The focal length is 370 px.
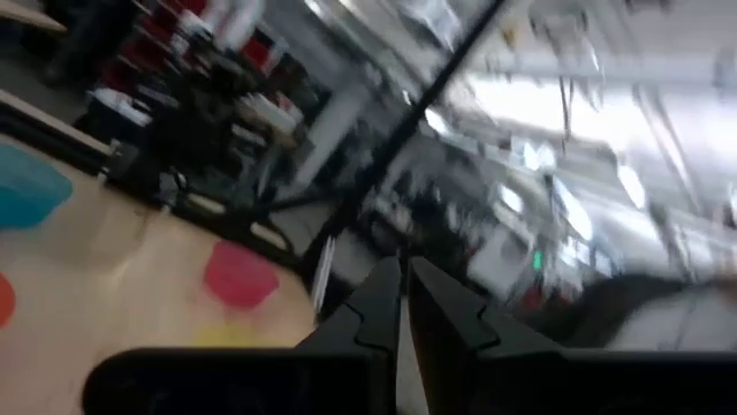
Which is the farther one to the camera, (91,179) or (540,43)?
(540,43)

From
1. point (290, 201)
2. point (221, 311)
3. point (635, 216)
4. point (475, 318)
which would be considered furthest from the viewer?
point (635, 216)

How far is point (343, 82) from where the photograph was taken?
178.63 inches

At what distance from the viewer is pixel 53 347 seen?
306mm

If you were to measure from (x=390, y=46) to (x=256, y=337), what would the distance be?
4.440m

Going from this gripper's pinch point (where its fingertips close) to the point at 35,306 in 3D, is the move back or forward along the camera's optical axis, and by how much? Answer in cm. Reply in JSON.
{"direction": "forward", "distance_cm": 22.0}

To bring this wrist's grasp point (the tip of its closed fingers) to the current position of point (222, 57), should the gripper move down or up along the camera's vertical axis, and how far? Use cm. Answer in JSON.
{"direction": "up", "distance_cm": 25.0}

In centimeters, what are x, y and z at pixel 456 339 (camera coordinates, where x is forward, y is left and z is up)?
(6.4, -1.5, -2.2)

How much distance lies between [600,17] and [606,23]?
6.2 centimetres

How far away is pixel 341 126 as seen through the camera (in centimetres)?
463.0

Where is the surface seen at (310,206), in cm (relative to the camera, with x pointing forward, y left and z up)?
(83.5, 13.6, 0.9)

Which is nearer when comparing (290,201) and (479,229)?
(290,201)

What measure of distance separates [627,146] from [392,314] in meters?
4.244

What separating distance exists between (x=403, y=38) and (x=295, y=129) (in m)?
2.515

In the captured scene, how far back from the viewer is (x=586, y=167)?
4.054 metres

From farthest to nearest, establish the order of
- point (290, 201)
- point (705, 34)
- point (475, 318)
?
point (705, 34) → point (290, 201) → point (475, 318)

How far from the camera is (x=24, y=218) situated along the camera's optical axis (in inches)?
15.71

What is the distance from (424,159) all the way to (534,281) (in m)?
1.951

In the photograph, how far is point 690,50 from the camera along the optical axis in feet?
8.233

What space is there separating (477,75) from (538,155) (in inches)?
48.63

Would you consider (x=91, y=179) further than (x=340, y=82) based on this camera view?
No

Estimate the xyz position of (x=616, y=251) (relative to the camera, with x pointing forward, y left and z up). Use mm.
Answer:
(4185, -2781, -462)

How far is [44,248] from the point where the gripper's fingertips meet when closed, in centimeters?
46.3

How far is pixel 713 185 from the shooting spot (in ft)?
10.539

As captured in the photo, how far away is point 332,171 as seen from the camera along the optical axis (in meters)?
4.676

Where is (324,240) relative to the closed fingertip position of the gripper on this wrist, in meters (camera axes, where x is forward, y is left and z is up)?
(0.735, 0.116, -0.047)

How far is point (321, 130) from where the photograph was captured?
4607mm
